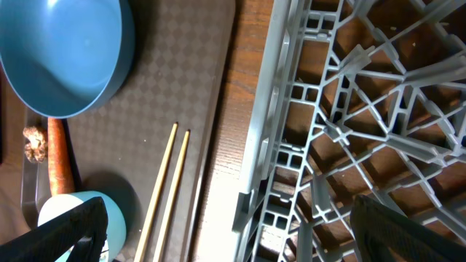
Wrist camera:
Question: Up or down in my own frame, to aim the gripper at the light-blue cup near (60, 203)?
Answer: In the gripper's own frame, pointing straight at the light-blue cup near (60, 203) requires the gripper to move down.

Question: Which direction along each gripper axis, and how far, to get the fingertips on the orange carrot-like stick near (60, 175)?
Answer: In the gripper frame, the offset from the fingertips to the orange carrot-like stick near (60, 175) is 245 millimetres to the left, 129 millimetres down and 205 millimetres forward.

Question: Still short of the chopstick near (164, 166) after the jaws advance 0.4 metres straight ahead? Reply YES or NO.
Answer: NO.

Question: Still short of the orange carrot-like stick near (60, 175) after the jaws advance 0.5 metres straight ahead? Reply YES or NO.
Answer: NO.

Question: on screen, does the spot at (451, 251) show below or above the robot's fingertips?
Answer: The spot at (451, 251) appears below the robot's fingertips in the picture.

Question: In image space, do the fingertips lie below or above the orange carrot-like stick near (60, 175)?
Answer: In the picture, the fingertips are below the orange carrot-like stick near (60, 175).

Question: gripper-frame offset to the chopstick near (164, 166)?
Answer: In the end effector's own frame, reaching the chopstick near (164, 166) takes a move of 85 millimetres to the left, 95 millimetres down and 180 millimetres forward.

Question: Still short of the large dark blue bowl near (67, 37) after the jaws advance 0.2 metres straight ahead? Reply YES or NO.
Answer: YES.

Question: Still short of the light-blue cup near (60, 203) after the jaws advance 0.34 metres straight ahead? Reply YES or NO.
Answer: NO.

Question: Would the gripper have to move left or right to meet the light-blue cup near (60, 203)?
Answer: Relative to the end effector, the light-blue cup near (60, 203) falls on the left.

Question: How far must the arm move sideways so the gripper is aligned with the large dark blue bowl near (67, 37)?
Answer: The TCP must translate sideways to align with the large dark blue bowl near (67, 37), by 230 millimetres to the left.

